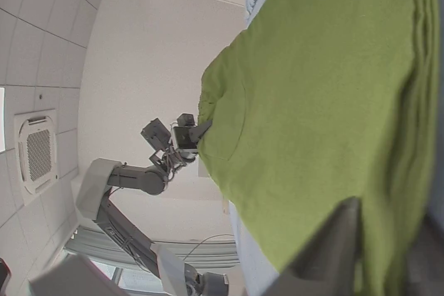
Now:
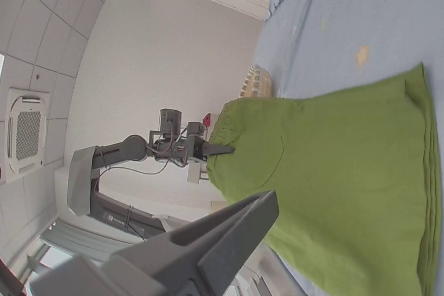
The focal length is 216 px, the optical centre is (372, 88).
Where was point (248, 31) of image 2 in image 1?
[242, 23]
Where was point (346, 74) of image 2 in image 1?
hidden
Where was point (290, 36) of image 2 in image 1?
hidden
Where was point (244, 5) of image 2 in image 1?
out of view
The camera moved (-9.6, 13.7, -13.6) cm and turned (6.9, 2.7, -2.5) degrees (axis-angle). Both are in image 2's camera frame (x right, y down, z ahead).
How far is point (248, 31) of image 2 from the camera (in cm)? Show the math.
In image 1: (242, 23)
Lens distortion: too large to triangulate
Depth by eye ≈ 249.2 cm
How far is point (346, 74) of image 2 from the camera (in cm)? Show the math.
In image 1: hidden, so can't triangulate
Depth by eye ≈ 36.3 cm
